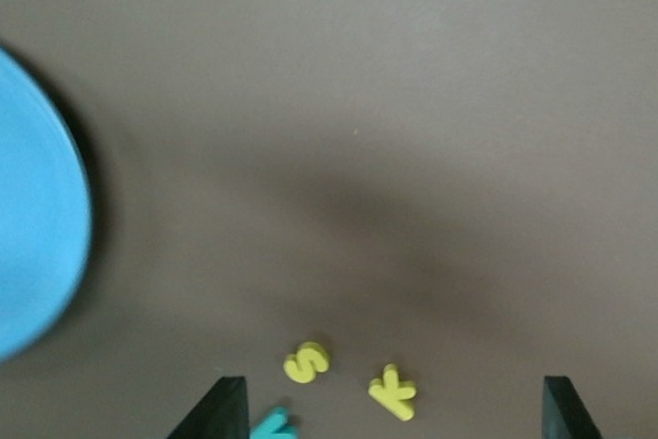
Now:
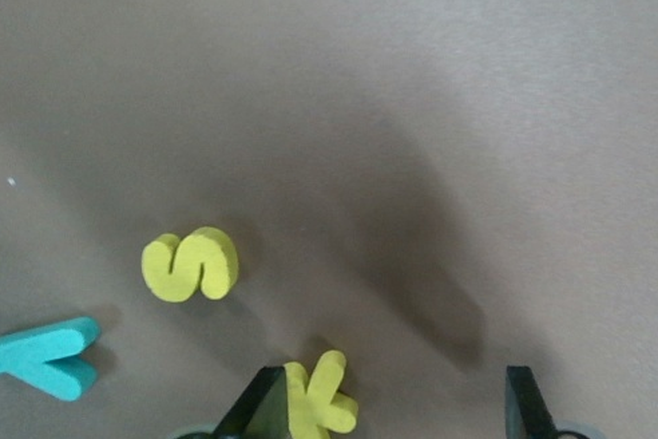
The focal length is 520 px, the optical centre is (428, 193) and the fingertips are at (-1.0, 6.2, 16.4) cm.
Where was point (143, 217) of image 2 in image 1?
[277, 353]
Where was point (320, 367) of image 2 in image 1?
[385, 374]
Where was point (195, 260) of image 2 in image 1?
[306, 359]
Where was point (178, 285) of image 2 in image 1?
[306, 373]
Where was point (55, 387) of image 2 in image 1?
out of view
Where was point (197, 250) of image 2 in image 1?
[304, 355]
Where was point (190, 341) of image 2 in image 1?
[326, 396]
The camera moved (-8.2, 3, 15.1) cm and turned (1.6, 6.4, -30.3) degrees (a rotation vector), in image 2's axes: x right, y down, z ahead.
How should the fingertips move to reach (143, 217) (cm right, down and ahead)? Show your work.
In image 1: (277, 353)
Lens distortion: small
Corrected for the turn = (277, 353) rotated by (-1.6, -6.4, 30.3) degrees = (144, 257)
Parallax in y = 257 - 217 = 40 px
Pixels from centre = 257 - 193 = 64 px
Depth = (focal length × move down - pixels from centre × move ahead) / parallax = (520 × 3 - 64 × 15.1) / 40 = (1560 - 966.4) / 40 = 593.6 / 40 = 14.8 cm
Right of the camera = (x - centre x) × depth / focal length = (143 - 428) × 14.8 / 520 = -8.1 cm
Down from the camera = (y - centre y) × depth / focal length = (217 - 193) × 14.8 / 520 = 0.7 cm
Offset = (right, down, depth) - fingertips = (-8.1, 0.7, 14.8) - (-1.0, 6.2, 16.4) = (-7.1, -5.5, -1.6) cm
Would closing now pinch that exact spot? no
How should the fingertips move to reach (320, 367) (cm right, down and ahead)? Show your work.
In image 1: (385, 374)
Lens distortion: small
Corrected for the turn = (385, 374) rotated by (-1.6, -6.4, 30.3) degrees = (235, 331)
Parallax in x = 235 - 320 = -85 px
Pixels from centre = 235 - 428 = -193 px
Depth = (focal length × move right - pixels from centre × move ahead) / parallax = (520 × (-8.2) - (-193) × 15.1) / (-85) = (-4264 - (-2914.3)) / (-85) = -1349.7 / (-85) = 15.9 cm
Right of the camera = (x - centre x) × depth / focal length = (320 - 428) × 15.9 / 520 = -3.3 cm
Down from the camera = (y - centre y) × depth / focal length = (367 - 193) × 15.9 / 520 = 5.3 cm
Offset = (right, down, depth) - fingertips = (-3.3, 5.3, 15.9) - (-1.0, 6.2, 16.4) = (-2.3, -0.9, -0.5) cm
Would closing now pinch that exact spot? maybe
